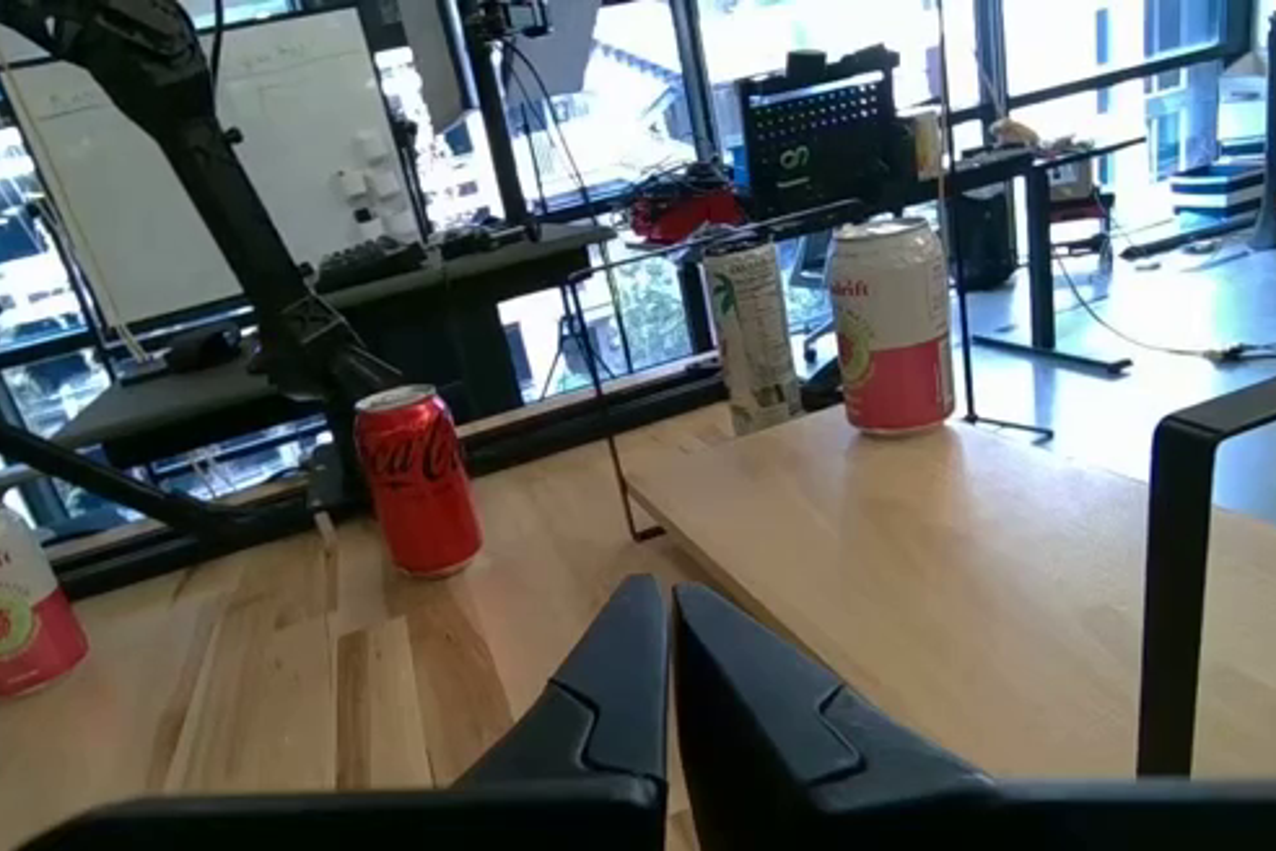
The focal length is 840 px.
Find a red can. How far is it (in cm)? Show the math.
Position in the image: (408, 429)
Edge pixels: (391, 389), (447, 575)
Apparent size = sqrt((447 - 391)**2 + (575 - 389)**2) = 194 px
Physical size ~ 13.0 cm
Distance = focal length * physical size / apparent size = 840 * 13.0 / 194 = 56.3 cm
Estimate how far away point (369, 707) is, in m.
0.448
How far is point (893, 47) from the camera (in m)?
2.295
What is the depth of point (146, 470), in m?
1.135
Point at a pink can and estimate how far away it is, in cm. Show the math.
Position in the image: (885, 276)
Edge pixels: (882, 221), (900, 430)
Apparent size = sqrt((900 - 882)**2 + (430 - 221)**2) = 210 px
Physical size ~ 12.2 cm
Distance = focal length * physical size / apparent size = 840 * 12.2 / 210 = 48.8 cm
